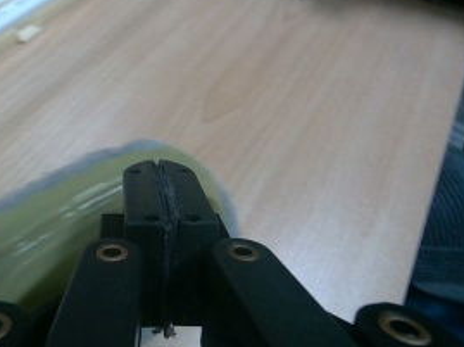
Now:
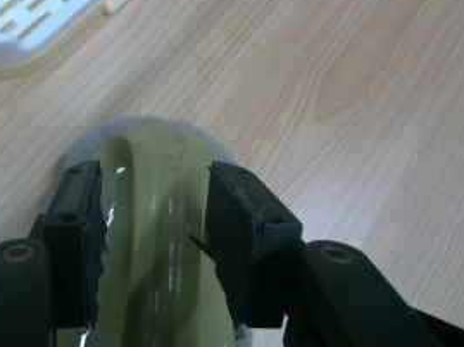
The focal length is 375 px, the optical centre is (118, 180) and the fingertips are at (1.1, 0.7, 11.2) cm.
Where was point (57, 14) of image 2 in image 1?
out of view
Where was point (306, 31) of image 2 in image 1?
[193, 56]
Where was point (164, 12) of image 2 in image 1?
[71, 42]
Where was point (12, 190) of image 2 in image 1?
out of view
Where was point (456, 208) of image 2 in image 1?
[327, 189]
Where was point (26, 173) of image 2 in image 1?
out of view
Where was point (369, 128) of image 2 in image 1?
[249, 127]
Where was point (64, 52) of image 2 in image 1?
out of view
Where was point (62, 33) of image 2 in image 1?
out of view
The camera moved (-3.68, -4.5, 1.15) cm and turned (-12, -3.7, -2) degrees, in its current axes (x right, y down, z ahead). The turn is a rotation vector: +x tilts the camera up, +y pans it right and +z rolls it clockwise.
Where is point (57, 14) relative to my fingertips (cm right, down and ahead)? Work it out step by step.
In image 1: out of view, so can't triangulate
Depth by eye: about 18.2 cm
Right of the camera = (x - centre x) * depth / focal length = (57 - 118) * 18.2 / 375 = -3.0 cm
Down from the camera = (y - centre y) * depth / focal length = (14 - 180) * 18.2 / 375 = -8.1 cm
Offset = (right, down, depth) - fingertips = (-3.0, -8.1, 18.2) - (1.1, 0.7, 11.2) = (-4.1, -8.8, 7.0) cm
Would the fingertips close on that exact spot? no
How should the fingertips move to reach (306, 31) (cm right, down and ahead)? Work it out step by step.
In image 1: (193, 56)
Lens distortion: small
Without the rotation = (193, 56) rotated by (12, 3.7, 2) degrees = (234, -39)
Shift in x = 234 - 306 = -72 px
Pixels from centre = 234 - 118 = 116 px
Depth = (focal length * move right - pixels from centre * move ahead) / shift = (375 * (-3.68) - 116 * 1.15) / (-72) = (-1380 - 133.4) / (-72) = -1513.4 / (-72) = 21.0 cm
Right of the camera = (x - centre x) * depth / focal length = (306 - 118) * 21.0 / 375 = 10.5 cm
Down from the camera = (y - centre y) * depth / focal length = (31 - 180) * 21.0 / 375 = -8.3 cm
Offset = (right, down, depth) - fingertips = (10.5, -8.3, 21.0) - (1.1, 0.7, 11.2) = (9.4, -9.0, 9.8) cm
Would the fingertips close on that exact spot? no
